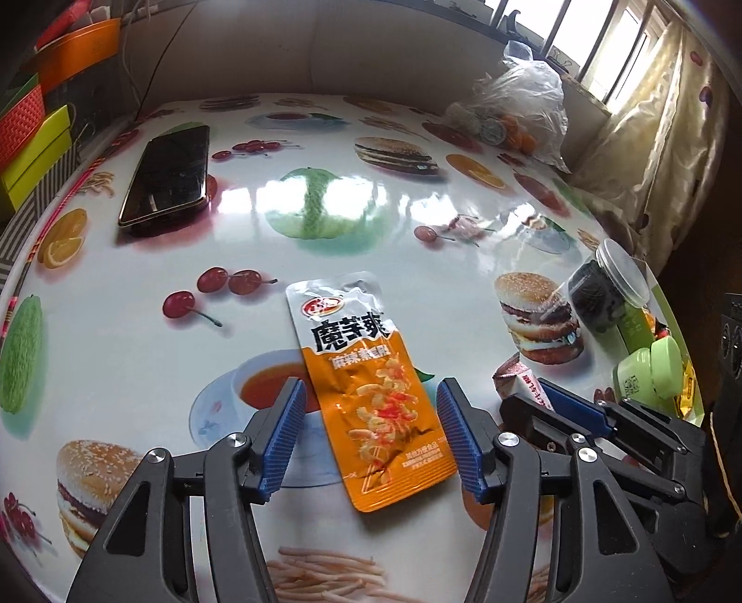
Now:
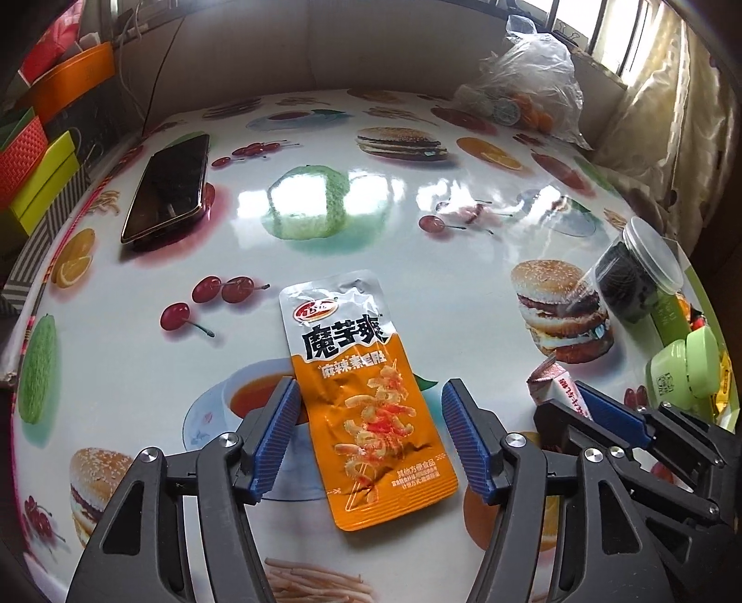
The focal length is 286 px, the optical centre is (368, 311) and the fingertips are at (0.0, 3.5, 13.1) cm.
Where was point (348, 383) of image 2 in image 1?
[358, 373]
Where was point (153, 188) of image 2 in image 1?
[153, 173]
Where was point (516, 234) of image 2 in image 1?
[499, 248]
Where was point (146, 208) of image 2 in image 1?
[145, 193]
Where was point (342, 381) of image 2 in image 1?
[353, 372]
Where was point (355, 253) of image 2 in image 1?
[356, 256]
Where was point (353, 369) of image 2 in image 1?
[361, 361]
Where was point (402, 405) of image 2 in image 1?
[407, 393]
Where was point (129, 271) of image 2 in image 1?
[126, 255]
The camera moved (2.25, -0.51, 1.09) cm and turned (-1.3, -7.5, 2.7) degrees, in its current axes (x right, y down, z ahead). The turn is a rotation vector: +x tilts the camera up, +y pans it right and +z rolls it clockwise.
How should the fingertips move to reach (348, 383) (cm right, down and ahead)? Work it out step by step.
Same point in image 1: (358, 373)
Lens distortion: small
Corrected for the turn = (358, 373) rotated by (1.3, 7.5, -2.7) degrees = (398, 366)
Shift in x = 398 - 348 = 50 px
Pixels from centre = 398 - 368 = 30 px
Depth = (focal length * move right - pixels from centre * move ahead) / shift = (286 * 2.25 - 30 * 1.09) / 50 = (643.5 - 32.7) / 50 = 610.8 / 50 = 12.2 cm
Right of the camera = (x - centre x) * depth / focal length = (348 - 368) * 12.2 / 286 = -0.9 cm
Down from the camera = (y - centre y) * depth / focal length = (383 - 311) * 12.2 / 286 = 3.1 cm
From the fingertips = (right, down, depth) - fingertips = (-0.9, 3.1, 12.2) - (0.0, 3.5, 13.1) = (-0.9, -0.4, -0.9) cm
Is that point where the fingertips would close? yes
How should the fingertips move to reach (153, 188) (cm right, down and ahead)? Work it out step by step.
Same point in image 1: (153, 173)
Lens distortion: large, but it mostly cancels out here
Corrected for the turn = (153, 173) rotated by (1.3, 7.5, -2.7) degrees = (199, 186)
Shift in x = 199 - 153 = 46 px
Pixels from centre = 199 - 368 = -169 px
Depth = (focal length * move right - pixels from centre * move ahead) / shift = (286 * 2.25 - (-169) * 1.09) / 46 = (643.5 - (-184.21)) / 46 = 827.71 / 46 = 18.0 cm
Right of the camera: about -18.9 cm
Down from the camera: about -10.8 cm
From the fingertips = (right, down, depth) - fingertips = (-18.9, -10.8, 18.0) - (0.0, 3.5, 13.1) = (-18.9, -14.3, 4.9) cm
Is that point where the fingertips would close? no
